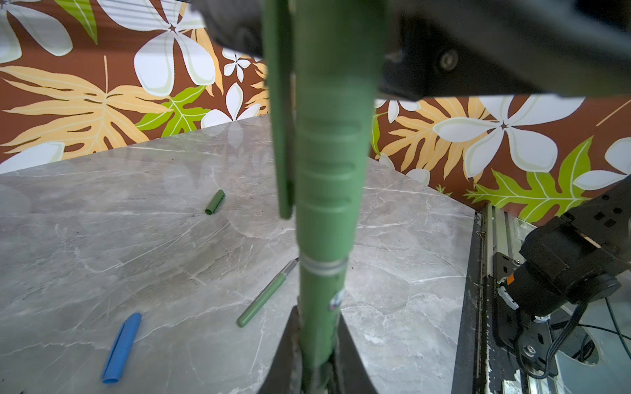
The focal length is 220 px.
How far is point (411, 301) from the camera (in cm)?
33.6
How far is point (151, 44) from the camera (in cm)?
45.6
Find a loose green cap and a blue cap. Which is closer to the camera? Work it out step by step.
Loose green cap: pixel (215, 202), depth ≈ 40.2 cm
Blue cap: pixel (122, 348), depth ≈ 22.1 cm
Comparison: 22.1 < 40.2
Answer: blue cap
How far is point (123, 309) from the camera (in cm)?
25.5
